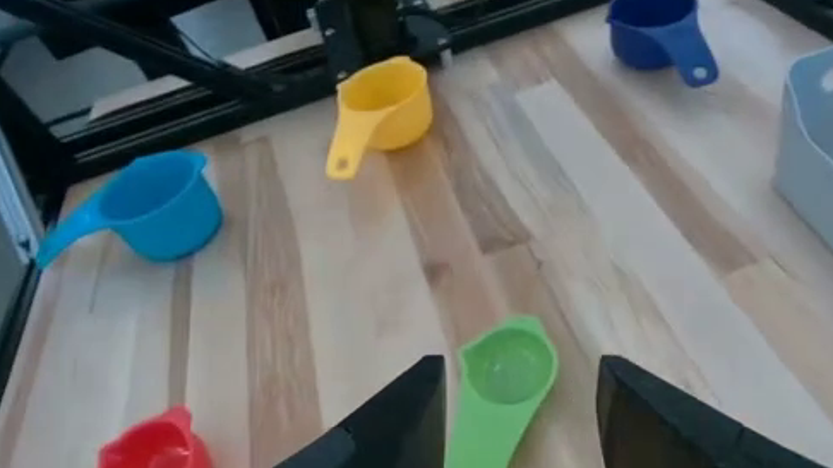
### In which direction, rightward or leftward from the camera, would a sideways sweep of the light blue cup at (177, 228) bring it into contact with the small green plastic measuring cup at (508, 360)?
rightward

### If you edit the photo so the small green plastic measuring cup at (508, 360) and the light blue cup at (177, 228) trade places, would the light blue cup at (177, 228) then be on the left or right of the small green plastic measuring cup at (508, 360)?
right

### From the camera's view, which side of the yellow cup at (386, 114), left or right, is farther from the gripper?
left

